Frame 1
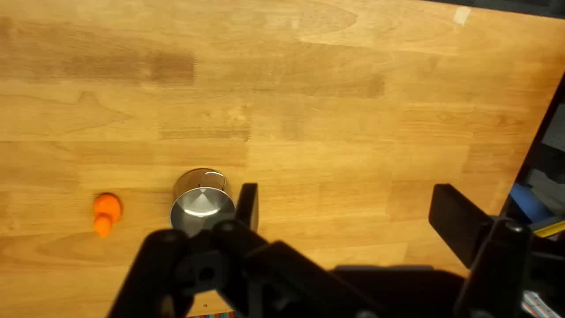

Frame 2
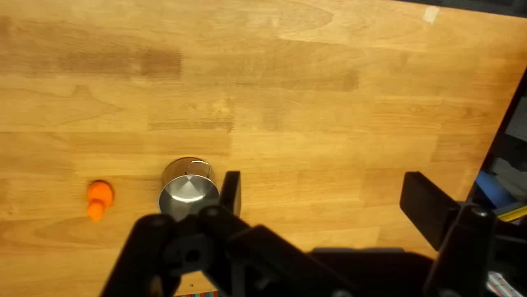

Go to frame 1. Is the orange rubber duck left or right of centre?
left
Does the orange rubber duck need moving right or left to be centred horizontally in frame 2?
right
